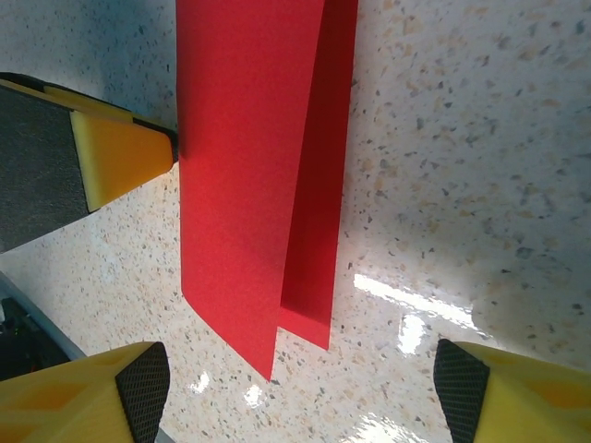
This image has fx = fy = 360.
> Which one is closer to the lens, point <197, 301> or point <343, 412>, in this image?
point <343, 412>
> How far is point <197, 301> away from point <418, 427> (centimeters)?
10.8
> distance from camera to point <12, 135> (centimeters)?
11.6
